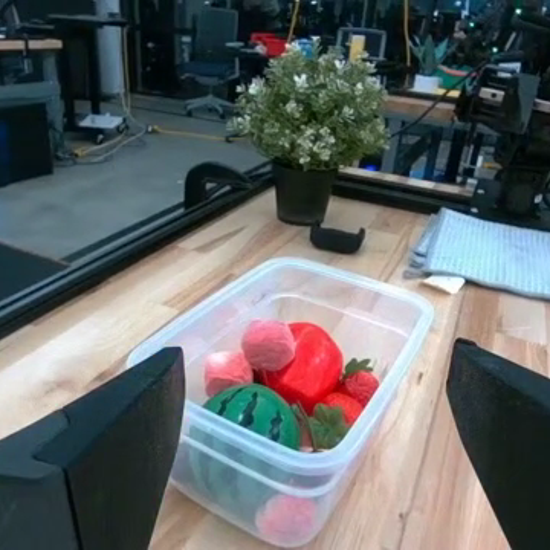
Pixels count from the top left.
[request] Estimate the camera's range to the red berry @ (339, 399). Roughly is fine.
[reply] 29 centimeters
[request] How much should the claw move across and up or down to aim at the red berry @ (339, 399)? Roughly is fine.
[reply] right 3 centimeters, down 11 centimeters
